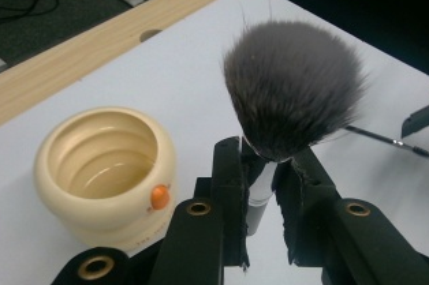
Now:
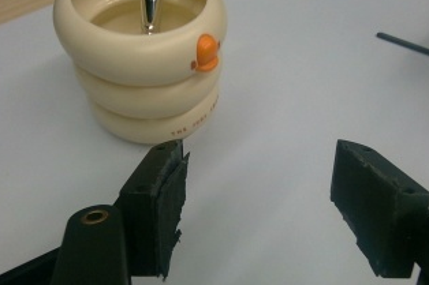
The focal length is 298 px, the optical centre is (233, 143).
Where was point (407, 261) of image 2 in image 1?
on the gripper
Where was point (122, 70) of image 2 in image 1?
[91, 223]
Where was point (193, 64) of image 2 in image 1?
[148, 209]
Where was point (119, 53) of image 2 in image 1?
[89, 215]
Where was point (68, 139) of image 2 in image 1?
[47, 253]
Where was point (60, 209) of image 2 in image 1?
out of view
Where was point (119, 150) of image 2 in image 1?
hidden
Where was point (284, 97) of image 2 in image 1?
hidden
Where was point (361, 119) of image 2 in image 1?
hidden
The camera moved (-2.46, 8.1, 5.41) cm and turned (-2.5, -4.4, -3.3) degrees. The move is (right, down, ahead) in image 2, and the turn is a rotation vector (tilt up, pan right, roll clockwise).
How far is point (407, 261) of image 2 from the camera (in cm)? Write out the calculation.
Match in image 1: it moves with the camera, so can't triangulate
Estimated depth ≈ 7.3 cm
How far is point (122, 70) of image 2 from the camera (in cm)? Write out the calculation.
Match in image 1: (91, 223)
Lens distortion: small
With the camera's turn undone = (91, 223) rotated by (2.5, 4.4, 3.3) degrees = (116, 200)
Shift in y = 200 − 70 = 130 px
Pixels from centre = 200 − 143 = 57 px
Depth = (focal length × move down − pixels from centre × move ahead) / shift = (298 × 8.1 − 57 × 5.41) / 130 = (2413.8 − 308.37) / 130 = 2105.43 / 130 = 16.2 cm
